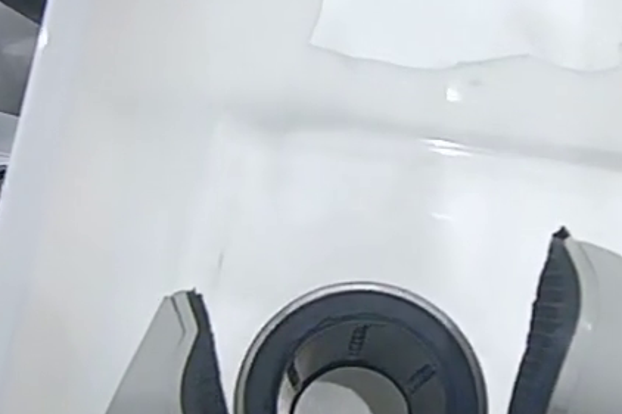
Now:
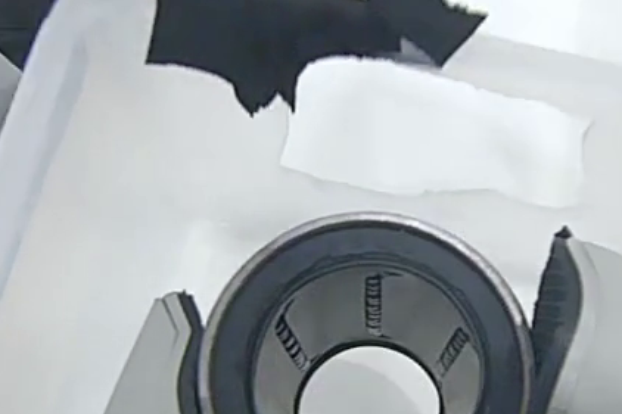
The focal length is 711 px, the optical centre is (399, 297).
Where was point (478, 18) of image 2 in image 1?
out of view
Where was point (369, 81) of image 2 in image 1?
out of view
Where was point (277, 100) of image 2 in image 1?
out of view
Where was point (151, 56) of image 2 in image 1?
out of view
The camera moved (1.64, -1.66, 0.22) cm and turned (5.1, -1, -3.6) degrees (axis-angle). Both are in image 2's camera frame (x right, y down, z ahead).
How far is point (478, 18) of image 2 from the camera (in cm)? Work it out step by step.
Match in image 1: out of view, so can't triangulate
Estimated depth ~ 13.8 cm
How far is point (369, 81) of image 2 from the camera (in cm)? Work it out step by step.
Match in image 1: out of view, so can't triangulate
Estimated depth ~ 15.6 cm
